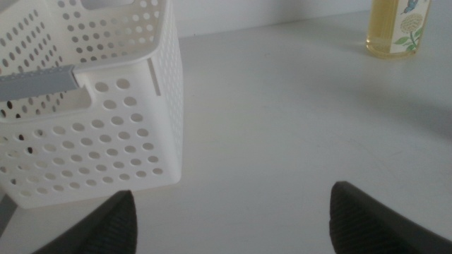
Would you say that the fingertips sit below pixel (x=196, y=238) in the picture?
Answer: No.
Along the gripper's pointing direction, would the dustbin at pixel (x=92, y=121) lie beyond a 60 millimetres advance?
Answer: yes
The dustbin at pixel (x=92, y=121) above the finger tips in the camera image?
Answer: Yes.
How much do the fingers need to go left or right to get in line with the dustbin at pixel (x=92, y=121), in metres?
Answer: 0.110 metres left.
